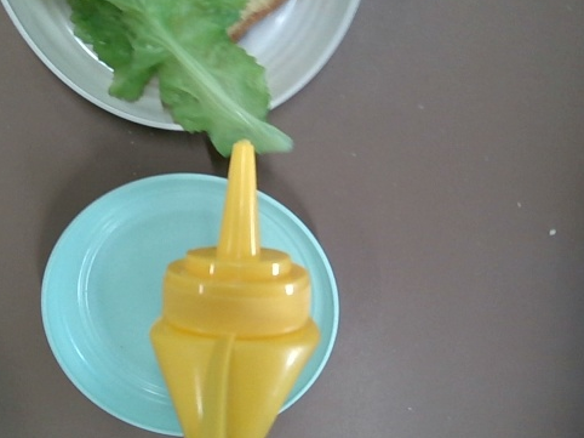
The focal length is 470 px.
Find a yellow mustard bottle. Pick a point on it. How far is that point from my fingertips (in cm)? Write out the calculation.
Where the fingertips would meet: at (237, 431), depth ≈ 16.4 cm
Yellow mustard bottle: at (230, 330), depth ≈ 11.3 cm
Ahead = object depth - fingertip depth = 11.3 - 16.4 = -5.1 cm
Right of the fingertips ≈ 0.2 cm
Down from the fingertips ≈ -4.3 cm
Straight-line distance = √(ahead² + right² + down²) = √((-5.1)² + 0.2² + (-4.3)²) = 6.7 cm
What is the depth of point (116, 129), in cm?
29.4
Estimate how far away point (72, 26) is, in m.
0.265
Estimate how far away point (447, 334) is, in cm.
36.3
